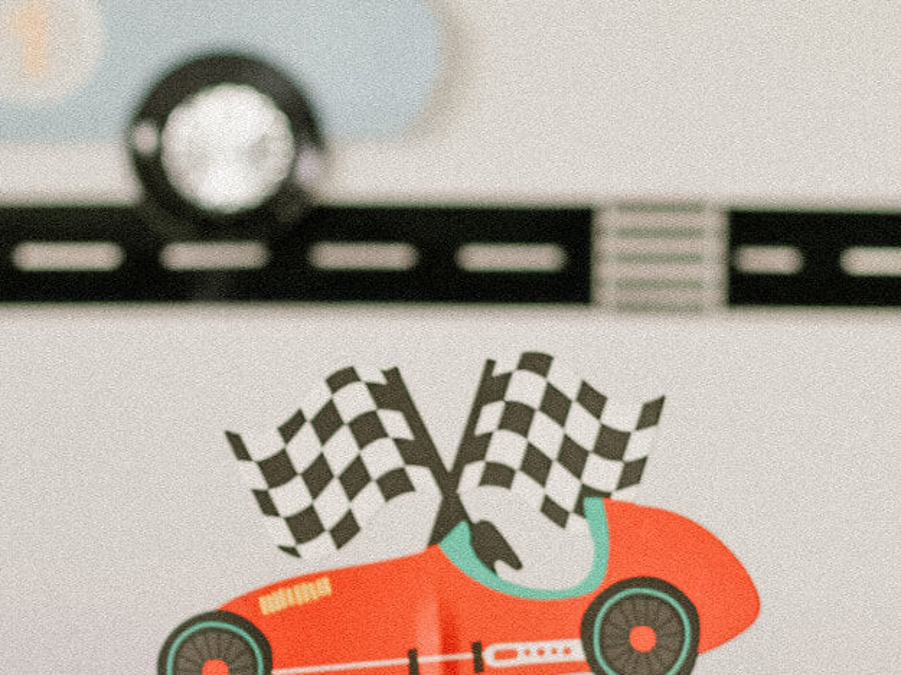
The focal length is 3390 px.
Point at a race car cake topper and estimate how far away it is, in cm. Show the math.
Location: (463, 551)
Edge pixels: (170, 633), (705, 530)
Size in pixels = √((705 - 170)² + (633 - 530)²) = 545 px
Real size ≈ 16.2 cm
Distance from the camera = focal length × real size / size in pixels = 3390 × 16.2 / 545 = 100.8 cm
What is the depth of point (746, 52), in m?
1.230
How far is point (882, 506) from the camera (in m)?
1.222
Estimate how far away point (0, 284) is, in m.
1.225
